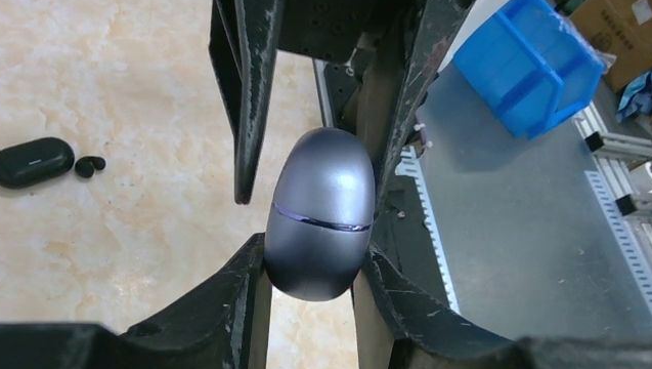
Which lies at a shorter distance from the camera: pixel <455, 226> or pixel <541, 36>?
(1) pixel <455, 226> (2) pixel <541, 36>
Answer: (1) pixel <455, 226>
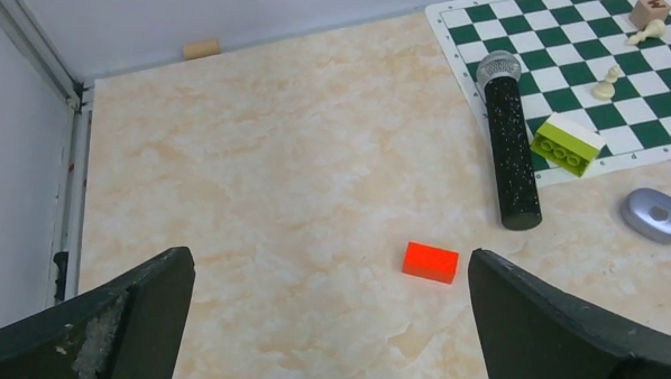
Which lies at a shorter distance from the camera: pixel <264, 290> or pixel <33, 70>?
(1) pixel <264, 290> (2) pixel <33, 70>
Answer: (1) pixel <264, 290>
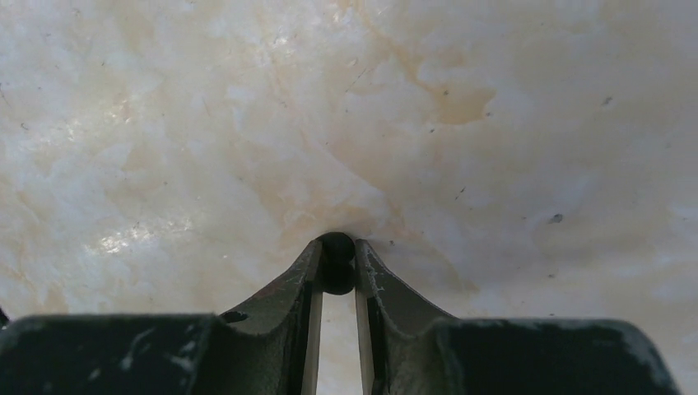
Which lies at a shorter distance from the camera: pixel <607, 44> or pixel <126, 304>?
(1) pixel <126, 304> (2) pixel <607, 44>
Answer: (2) pixel <607, 44>
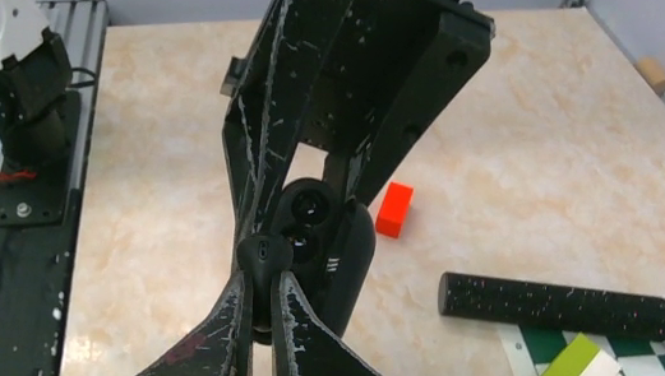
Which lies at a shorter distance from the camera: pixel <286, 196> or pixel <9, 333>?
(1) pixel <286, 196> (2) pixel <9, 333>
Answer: (1) pixel <286, 196>
